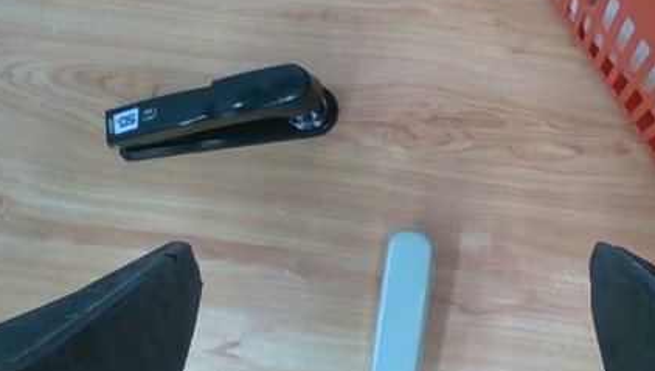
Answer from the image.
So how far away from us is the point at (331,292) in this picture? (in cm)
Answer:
I'd say 44.1 centimeters.
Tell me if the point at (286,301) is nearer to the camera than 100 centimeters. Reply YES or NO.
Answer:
YES
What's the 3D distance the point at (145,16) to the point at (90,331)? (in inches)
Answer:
It comes to 17.2 inches.
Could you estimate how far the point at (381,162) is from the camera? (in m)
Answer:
Close to 0.454 meters.
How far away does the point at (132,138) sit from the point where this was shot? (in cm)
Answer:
I'd say 44.8 centimeters.
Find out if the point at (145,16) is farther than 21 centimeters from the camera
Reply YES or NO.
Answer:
YES
